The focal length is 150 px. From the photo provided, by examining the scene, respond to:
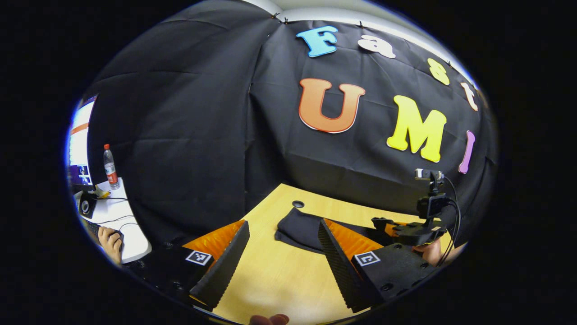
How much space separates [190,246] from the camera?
2.98 inches

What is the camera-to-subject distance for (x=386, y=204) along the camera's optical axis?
581 mm

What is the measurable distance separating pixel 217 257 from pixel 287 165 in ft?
2.16

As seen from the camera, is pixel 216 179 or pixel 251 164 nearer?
pixel 216 179

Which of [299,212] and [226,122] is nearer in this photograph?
[299,212]

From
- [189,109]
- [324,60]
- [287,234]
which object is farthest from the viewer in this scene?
[324,60]

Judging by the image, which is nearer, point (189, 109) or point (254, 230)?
point (254, 230)

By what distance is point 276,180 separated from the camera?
2.577ft

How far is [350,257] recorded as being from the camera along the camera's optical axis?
0.07 m

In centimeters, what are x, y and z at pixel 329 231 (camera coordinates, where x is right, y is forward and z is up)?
(3.8, 11.2, -6.7)

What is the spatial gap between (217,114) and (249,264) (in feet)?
2.16

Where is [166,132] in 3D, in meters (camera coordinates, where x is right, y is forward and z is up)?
(-0.507, 0.430, 0.154)

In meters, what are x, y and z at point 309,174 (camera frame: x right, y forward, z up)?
(0.105, 0.693, -0.053)

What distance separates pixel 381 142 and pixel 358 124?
0.14 metres

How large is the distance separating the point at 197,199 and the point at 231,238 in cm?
67.9

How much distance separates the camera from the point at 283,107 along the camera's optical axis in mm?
651

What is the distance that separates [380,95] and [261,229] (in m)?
0.79

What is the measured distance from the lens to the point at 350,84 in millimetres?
533

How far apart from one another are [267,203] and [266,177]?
25.9 cm

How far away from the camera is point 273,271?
25.7 cm

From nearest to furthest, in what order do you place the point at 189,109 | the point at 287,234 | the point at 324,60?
the point at 287,234, the point at 189,109, the point at 324,60

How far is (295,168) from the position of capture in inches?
27.92

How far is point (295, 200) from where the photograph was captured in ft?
1.99
